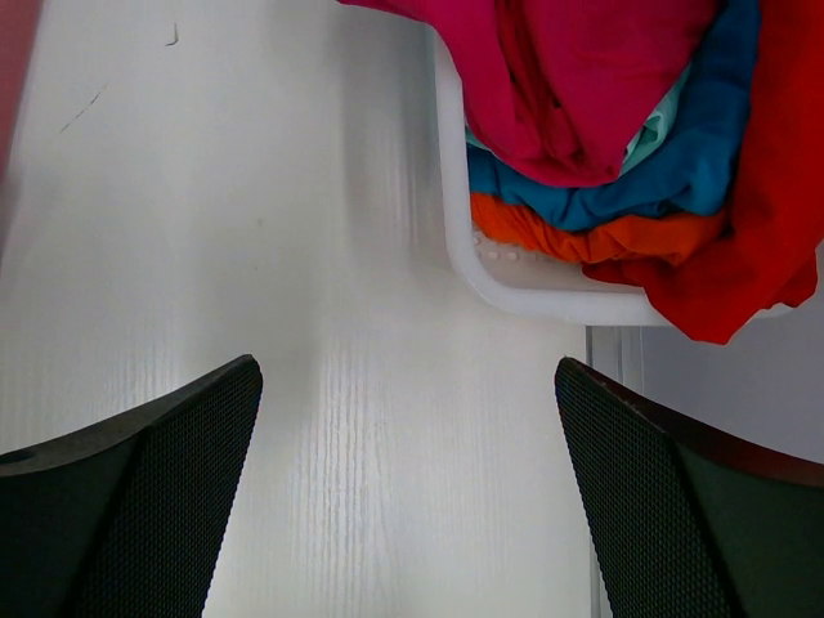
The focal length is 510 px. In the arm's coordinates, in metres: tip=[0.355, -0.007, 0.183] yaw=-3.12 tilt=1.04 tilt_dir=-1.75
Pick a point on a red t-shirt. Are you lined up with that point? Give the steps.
Red t-shirt: pixel (773, 193)
Going straight down, the gripper lands at: (318, 373)
Error right in the picture ~ 0.179 m
Error up in the picture ~ 0.082 m
Picture right, in the arm's axes = (cos(yaw), sin(yaw)) = (cos(-3.12), sin(-3.12)) = (-1.000, -0.022)
Picture up, in the arm's axes = (-sin(yaw), cos(yaw)) = (0.022, -1.000)
Move = error right * picture right + error up * picture up = 0.179 * (-1.000, -0.022) + 0.082 * (0.022, -1.000) = (-0.177, -0.086) m
Goal = tip + move = (0.355, -0.007) + (-0.177, -0.086) = (0.178, -0.093) m
Distance to move = sqrt((-0.177)**2 + (-0.086)**2) = 0.197 m
Lined up (within 0.02 m)? 0.197 >= 0.02, so no
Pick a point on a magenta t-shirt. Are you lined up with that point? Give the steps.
Magenta t-shirt: pixel (580, 77)
Going straight down, the gripper lands at: (318, 373)
Error right in the picture ~ 0.107 m
Error up in the picture ~ 0.148 m
Picture right, in the arm's axes = (cos(yaw), sin(yaw)) = (cos(-3.12), sin(-3.12)) = (-1.000, -0.022)
Picture up, in the arm's axes = (-sin(yaw), cos(yaw)) = (0.022, -1.000)
Move = error right * picture right + error up * picture up = 0.107 * (-1.000, -0.022) + 0.148 * (0.022, -1.000) = (-0.104, -0.150) m
Goal = tip + move = (0.355, -0.007) + (-0.104, -0.150) = (0.251, -0.157) m
Distance to move = sqrt((-0.104)**2 + (-0.150)**2) = 0.183 m
Lined up (within 0.02 m)? 0.183 >= 0.02, so no
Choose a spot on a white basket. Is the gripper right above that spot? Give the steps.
White basket: pixel (451, 193)
Going straight down, the gripper lands at: (318, 373)
Error right in the picture ~ 0.042 m
Error up in the picture ~ 0.082 m
Picture right, in the arm's axes = (cos(yaw), sin(yaw)) = (cos(-3.12), sin(-3.12)) = (-1.000, -0.022)
Picture up, in the arm's axes = (-sin(yaw), cos(yaw)) = (0.022, -1.000)
Move = error right * picture right + error up * picture up = 0.042 * (-1.000, -0.022) + 0.082 * (0.022, -1.000) = (-0.040, -0.083) m
Goal = tip + move = (0.355, -0.007) + (-0.040, -0.083) = (0.315, -0.090) m
Distance to move = sqrt((-0.040)**2 + (-0.083)**2) = 0.092 m
Lined up (within 0.02 m)? 0.092 >= 0.02, so no
